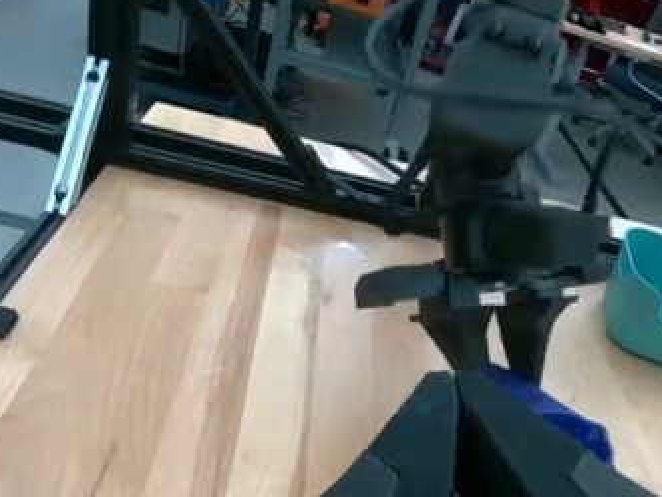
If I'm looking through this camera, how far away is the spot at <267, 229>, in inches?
Maybe 25.1 in.
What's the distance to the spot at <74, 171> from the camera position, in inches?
About 23.3 in from the camera.
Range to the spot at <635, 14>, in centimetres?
405.7 cm, roughly.
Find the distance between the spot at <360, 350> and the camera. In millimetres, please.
I'd estimate 514 mm.
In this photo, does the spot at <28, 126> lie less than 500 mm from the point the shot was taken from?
Nope.
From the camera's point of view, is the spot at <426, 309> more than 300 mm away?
Yep.
